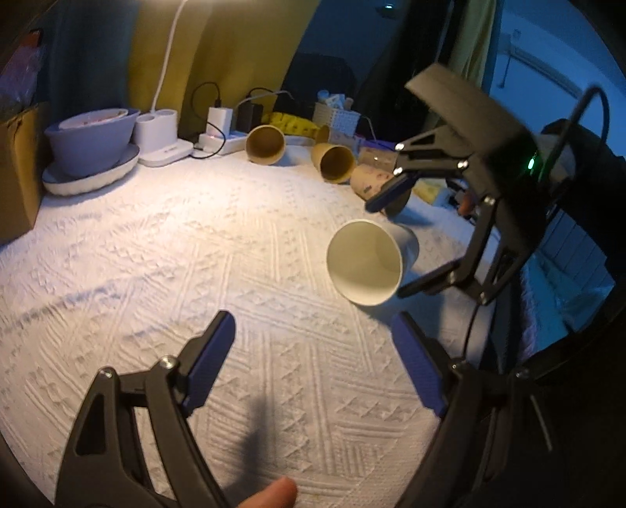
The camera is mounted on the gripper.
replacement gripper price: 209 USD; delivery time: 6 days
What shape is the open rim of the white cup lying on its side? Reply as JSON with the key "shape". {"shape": "round"}
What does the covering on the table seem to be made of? Textured woven fabric
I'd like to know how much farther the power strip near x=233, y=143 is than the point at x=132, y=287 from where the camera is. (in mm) 259
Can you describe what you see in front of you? A table with a white patterned cloth holds several cups lying on their sides, a bowl on a plate and some charging gear, with a second gripper reaching in from the right.
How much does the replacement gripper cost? 209 USD
